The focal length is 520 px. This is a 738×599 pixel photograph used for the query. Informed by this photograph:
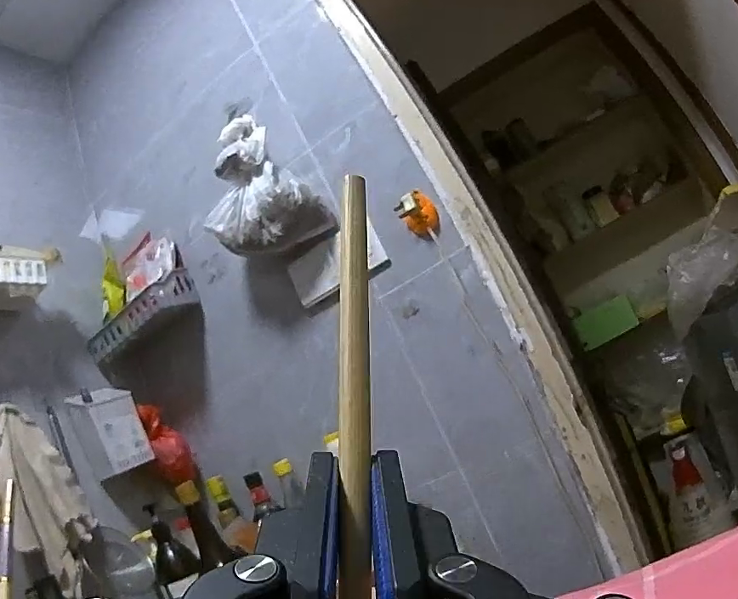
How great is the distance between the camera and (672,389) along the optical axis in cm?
164.8

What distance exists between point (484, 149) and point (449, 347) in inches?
59.31

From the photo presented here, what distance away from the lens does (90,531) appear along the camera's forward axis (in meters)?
0.743

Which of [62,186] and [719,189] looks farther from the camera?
[719,189]

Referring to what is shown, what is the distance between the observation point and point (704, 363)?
3.735ft

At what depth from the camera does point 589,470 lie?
688mm

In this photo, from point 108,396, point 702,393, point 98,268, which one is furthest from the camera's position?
point 702,393

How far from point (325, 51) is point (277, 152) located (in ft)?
0.707

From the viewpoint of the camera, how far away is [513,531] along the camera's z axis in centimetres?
72.0

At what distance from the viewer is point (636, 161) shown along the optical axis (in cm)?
181.1

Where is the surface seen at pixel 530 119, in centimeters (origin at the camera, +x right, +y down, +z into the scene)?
(66.7, -74.8, 200.5)

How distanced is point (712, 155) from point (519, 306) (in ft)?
4.753

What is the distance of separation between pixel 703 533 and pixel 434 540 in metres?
1.740

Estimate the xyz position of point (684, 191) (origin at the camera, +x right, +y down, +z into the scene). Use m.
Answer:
(1.214, -0.430, 1.720)

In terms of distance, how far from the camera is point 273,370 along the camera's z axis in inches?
35.88

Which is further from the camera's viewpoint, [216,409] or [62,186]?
[62,186]

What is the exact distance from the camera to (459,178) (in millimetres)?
797
